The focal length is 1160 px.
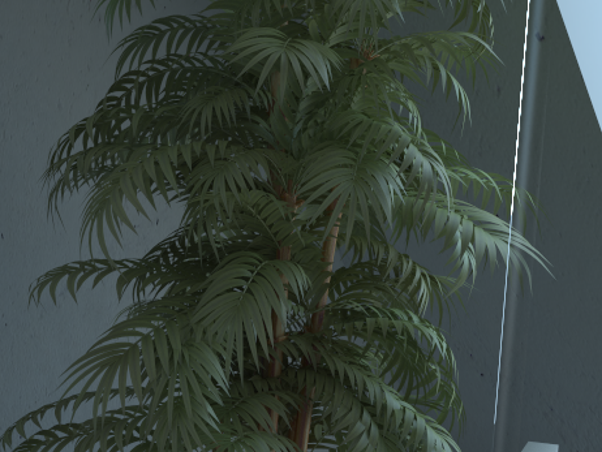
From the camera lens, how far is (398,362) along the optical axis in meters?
2.27

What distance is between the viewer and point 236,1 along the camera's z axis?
6.68 ft

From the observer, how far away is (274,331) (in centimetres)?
206

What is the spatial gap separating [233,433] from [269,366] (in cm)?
15

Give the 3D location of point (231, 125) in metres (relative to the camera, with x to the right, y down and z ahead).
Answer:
(-0.12, -0.17, 2.01)

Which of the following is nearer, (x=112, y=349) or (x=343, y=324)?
(x=112, y=349)

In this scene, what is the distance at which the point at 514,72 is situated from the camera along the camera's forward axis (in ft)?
8.82

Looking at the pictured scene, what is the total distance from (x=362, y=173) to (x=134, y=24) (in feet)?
5.05

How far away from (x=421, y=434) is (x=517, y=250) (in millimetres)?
1459

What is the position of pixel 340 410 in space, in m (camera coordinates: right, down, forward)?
(0.07, 0.31, 1.94)

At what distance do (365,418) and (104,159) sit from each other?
2.14 ft

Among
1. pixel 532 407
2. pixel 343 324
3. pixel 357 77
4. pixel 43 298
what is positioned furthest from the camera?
pixel 43 298

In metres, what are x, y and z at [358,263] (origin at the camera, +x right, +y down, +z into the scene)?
(0.11, 0.07, 2.24)

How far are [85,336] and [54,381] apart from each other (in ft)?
0.47

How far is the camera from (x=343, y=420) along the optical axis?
75.8 inches

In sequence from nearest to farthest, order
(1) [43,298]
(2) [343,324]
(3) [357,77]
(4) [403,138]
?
(4) [403,138]
(3) [357,77]
(2) [343,324]
(1) [43,298]

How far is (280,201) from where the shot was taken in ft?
6.21

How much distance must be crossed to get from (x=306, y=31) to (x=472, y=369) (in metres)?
1.68

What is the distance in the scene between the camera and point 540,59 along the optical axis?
0.48 m

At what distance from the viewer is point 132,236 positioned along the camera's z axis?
3138 millimetres

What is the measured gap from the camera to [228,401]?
1.96m
